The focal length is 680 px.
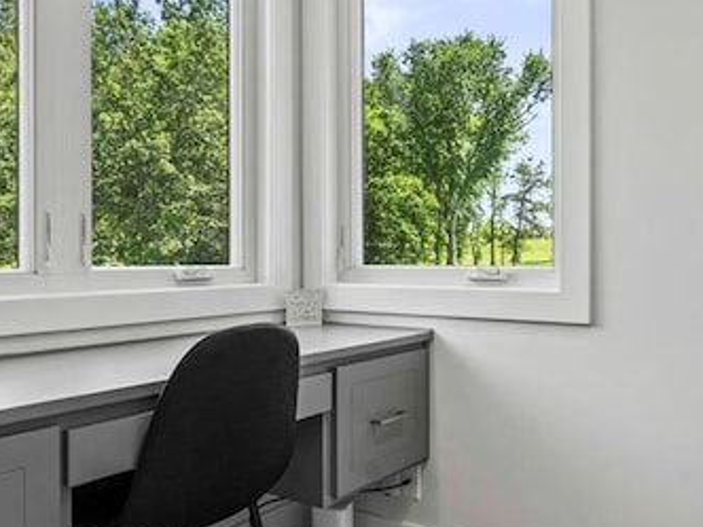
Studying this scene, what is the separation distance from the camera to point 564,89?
1.92 metres

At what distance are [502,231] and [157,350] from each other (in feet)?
3.64

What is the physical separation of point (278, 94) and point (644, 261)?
141cm

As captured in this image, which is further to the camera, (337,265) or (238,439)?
(337,265)

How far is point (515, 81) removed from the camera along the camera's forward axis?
2.16 metres

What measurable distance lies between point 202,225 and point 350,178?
0.57m

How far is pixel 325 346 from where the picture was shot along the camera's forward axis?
1.96 metres

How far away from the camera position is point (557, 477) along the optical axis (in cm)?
197

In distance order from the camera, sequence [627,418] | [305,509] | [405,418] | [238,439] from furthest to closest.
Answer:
[305,509] > [405,418] > [627,418] > [238,439]

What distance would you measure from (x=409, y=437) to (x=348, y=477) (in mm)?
295

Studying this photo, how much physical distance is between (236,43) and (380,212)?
79 centimetres

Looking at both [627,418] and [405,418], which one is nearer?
[627,418]

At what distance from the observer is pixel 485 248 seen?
2.24 meters

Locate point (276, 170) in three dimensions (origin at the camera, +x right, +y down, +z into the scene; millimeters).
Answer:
(-263, -338, 2493)

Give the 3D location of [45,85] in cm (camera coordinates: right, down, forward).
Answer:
(-81, -48, 191)

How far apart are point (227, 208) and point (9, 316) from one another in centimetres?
87

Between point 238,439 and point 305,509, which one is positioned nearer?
point 238,439

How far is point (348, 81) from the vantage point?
2.54 m

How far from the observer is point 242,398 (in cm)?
146

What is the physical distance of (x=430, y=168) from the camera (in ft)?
7.80

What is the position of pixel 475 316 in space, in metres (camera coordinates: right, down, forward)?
(0.39, 0.17, 2.12)

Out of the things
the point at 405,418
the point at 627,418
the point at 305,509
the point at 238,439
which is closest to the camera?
the point at 238,439

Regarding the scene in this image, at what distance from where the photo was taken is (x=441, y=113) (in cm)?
234
